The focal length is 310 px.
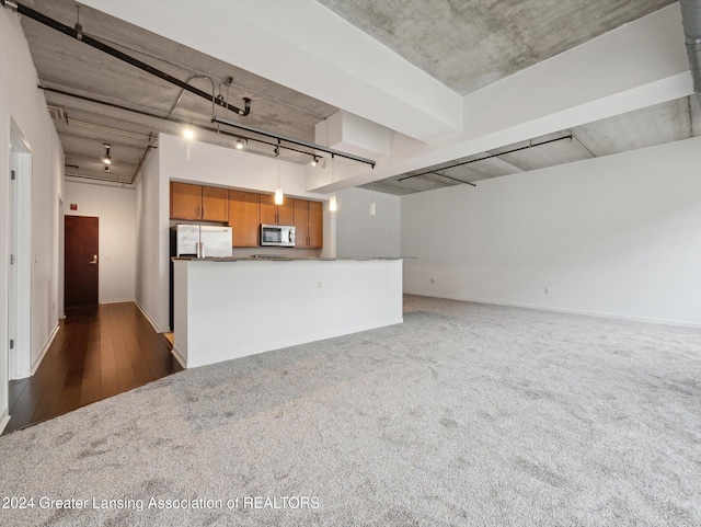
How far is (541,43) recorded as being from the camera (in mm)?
2920

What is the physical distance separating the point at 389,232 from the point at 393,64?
271 inches

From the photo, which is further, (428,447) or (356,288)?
(356,288)

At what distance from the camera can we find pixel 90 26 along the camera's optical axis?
8.90 ft

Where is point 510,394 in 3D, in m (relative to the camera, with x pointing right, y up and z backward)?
(1.39, -1.14, -2.66)

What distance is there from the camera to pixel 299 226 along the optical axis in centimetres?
685

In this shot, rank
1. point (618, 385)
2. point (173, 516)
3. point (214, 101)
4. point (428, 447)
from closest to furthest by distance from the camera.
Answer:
point (173, 516) < point (428, 447) < point (618, 385) < point (214, 101)

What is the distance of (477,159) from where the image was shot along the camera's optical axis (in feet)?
20.5

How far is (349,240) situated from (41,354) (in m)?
6.57

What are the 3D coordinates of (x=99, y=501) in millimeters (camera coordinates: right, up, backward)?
(-1210, -1144, -1483)

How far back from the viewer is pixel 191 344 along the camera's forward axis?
10.9ft

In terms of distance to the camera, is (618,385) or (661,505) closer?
(661,505)

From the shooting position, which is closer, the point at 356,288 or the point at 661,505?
the point at 661,505

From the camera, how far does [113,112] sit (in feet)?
13.9

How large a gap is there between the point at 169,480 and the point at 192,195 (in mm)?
4780

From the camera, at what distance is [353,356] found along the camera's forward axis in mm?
3643

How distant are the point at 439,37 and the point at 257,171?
4.00 m

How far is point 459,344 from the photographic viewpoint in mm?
4152

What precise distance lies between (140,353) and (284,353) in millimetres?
1771

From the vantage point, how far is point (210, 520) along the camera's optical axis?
1.38 metres

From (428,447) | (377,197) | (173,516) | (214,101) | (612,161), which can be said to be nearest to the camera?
(173,516)

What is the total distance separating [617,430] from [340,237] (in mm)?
7057

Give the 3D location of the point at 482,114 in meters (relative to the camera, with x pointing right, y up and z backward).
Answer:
(1.57, 1.77, -3.67)
